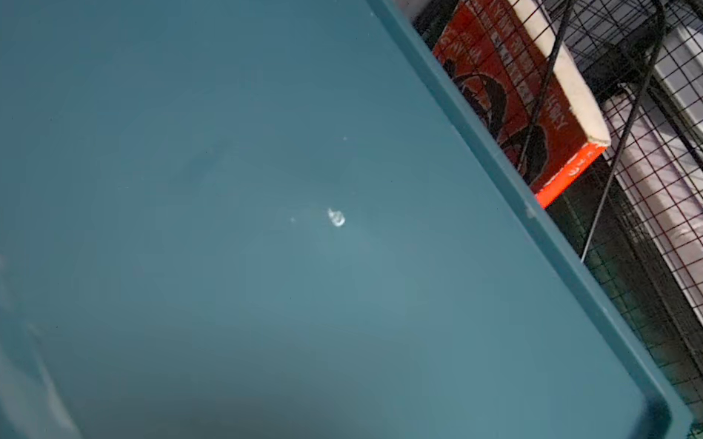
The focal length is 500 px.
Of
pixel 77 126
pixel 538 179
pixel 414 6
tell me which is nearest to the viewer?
pixel 77 126

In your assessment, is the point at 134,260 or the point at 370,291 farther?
the point at 370,291

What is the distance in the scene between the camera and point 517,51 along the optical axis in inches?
13.43

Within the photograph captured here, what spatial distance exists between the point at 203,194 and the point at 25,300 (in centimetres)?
4.6

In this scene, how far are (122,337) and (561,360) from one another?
127 millimetres

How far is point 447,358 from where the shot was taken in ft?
0.436

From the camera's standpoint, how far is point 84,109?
0.328 feet

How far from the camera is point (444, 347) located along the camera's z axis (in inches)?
5.29

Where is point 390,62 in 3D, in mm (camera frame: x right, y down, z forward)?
(10, -50, 192)

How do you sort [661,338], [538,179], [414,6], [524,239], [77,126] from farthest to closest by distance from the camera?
1. [661,338]
2. [414,6]
3. [538,179]
4. [524,239]
5. [77,126]

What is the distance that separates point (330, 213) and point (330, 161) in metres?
0.017

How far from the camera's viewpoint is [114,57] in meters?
0.114

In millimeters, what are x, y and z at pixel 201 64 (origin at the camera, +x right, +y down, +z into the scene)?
(-41, -39, 133)

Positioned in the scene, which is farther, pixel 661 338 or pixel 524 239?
pixel 661 338

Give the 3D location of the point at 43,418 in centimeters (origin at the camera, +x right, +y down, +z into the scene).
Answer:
(-4.4, 2.7, 6.0)

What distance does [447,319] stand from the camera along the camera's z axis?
141 millimetres

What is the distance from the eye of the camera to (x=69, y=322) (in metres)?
0.076

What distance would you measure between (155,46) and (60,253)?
0.065m

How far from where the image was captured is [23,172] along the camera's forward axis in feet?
0.272

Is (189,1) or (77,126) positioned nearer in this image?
(77,126)

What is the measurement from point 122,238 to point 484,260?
11.0cm

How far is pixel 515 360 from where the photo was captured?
149 mm

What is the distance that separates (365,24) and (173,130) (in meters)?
0.103
